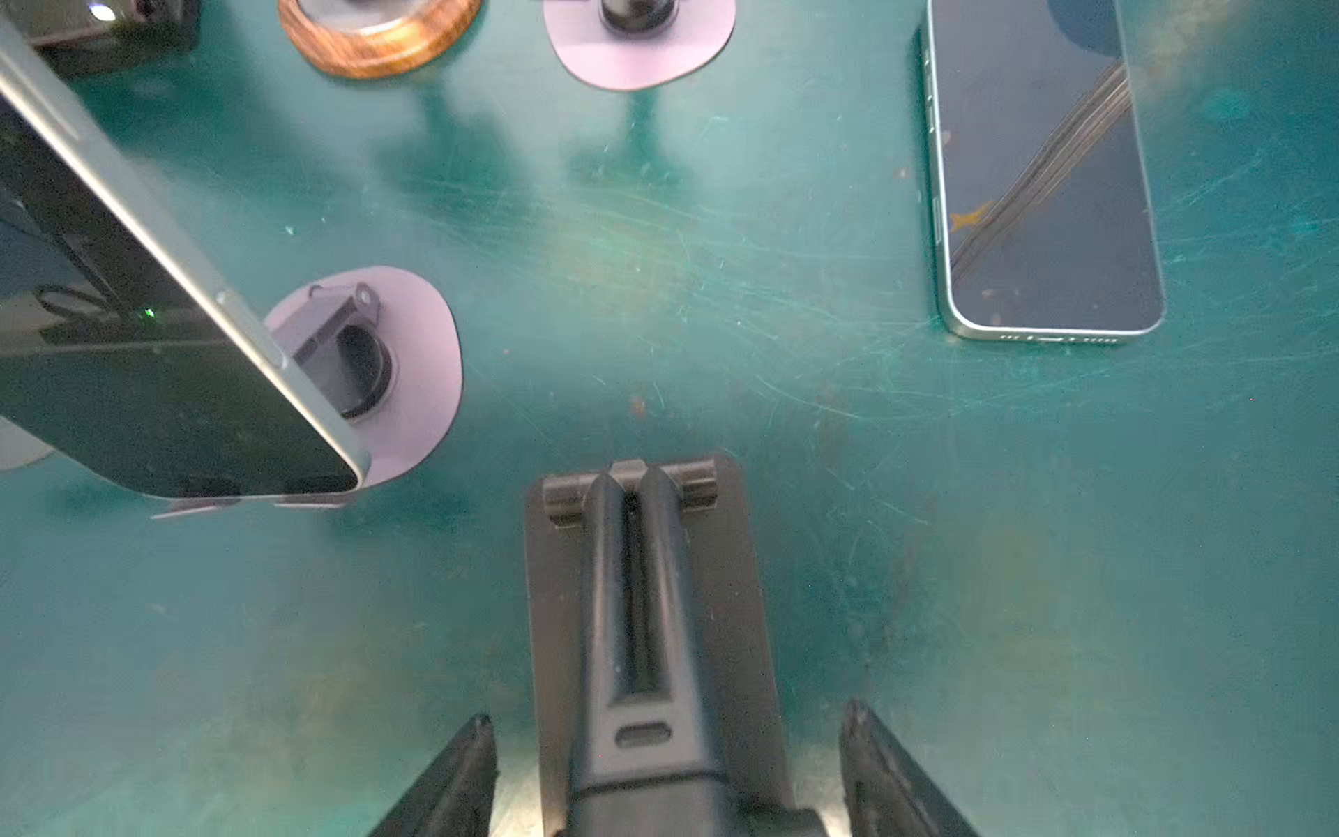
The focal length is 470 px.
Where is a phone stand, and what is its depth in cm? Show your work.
Location: (625, 44)
Opposite edges: (552, 45), (724, 45)
Size in pixels = 724 - 552 = 172 px
Real size ≈ 7.6 cm
Depth = focal length × real size / size in pixels = 470 × 7.6 / 172 = 20.8 cm
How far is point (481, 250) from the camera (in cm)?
18.6
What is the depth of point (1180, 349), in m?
0.161
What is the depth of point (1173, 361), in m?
0.160
